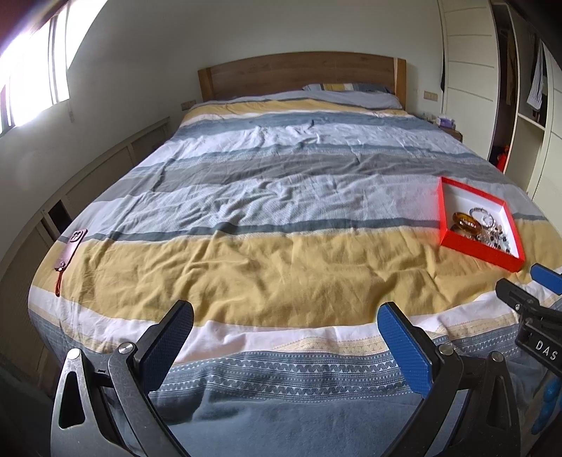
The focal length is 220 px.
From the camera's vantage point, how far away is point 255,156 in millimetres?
648

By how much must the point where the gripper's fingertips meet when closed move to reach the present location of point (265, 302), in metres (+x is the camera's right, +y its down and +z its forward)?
(-0.025, 0.041, 0.126)

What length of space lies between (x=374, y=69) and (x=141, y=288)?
6.985 ft

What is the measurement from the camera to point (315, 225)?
0.371 meters

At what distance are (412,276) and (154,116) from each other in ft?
7.414

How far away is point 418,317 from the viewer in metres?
0.225

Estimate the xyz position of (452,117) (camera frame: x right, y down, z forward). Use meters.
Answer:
(1.621, -1.187, 1.381)

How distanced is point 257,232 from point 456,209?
435 millimetres

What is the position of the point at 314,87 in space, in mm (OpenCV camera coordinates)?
(238, -1265, 1470)

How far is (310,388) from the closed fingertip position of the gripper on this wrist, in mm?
111

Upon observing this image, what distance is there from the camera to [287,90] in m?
1.549

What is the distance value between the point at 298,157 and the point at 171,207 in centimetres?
38.0

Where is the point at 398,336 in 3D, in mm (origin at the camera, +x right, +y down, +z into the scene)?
(51, 43, 81)

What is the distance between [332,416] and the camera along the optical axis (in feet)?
0.442

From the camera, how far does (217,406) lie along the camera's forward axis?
150 mm

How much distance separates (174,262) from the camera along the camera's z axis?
1.090ft

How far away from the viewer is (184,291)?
28.6 cm

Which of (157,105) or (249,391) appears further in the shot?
(157,105)

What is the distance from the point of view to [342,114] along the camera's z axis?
110.3 cm

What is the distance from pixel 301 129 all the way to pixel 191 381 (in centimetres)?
96.3

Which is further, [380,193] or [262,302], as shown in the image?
[380,193]

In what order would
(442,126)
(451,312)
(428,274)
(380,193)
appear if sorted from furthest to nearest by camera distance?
(442,126) → (380,193) → (428,274) → (451,312)

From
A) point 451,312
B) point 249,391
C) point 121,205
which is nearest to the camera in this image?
point 249,391

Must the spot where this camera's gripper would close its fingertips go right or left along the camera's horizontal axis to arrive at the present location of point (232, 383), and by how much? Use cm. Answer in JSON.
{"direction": "left", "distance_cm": 5.0}

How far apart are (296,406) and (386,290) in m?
0.183

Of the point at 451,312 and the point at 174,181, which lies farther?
the point at 174,181

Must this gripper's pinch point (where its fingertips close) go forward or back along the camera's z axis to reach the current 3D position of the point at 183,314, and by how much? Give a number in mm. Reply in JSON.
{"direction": "back", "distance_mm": 35}
